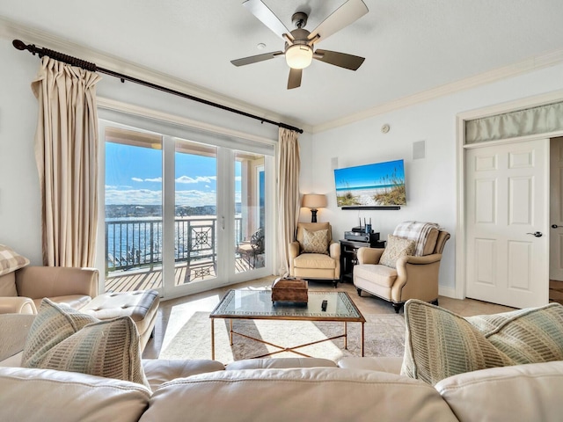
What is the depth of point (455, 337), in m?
0.615
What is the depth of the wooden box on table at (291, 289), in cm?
197.4
